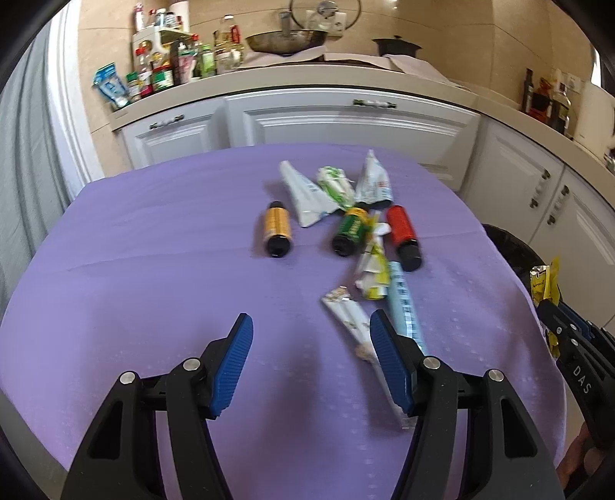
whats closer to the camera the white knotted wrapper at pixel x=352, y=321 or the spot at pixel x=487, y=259 white knotted wrapper at pixel x=352, y=321
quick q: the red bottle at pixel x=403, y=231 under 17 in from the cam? yes
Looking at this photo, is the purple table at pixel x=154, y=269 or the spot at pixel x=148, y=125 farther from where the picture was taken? spot at pixel x=148, y=125
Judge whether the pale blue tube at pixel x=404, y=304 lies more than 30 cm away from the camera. no
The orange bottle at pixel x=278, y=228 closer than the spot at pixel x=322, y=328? no
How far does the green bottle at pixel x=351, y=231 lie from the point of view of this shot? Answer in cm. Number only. 20.2
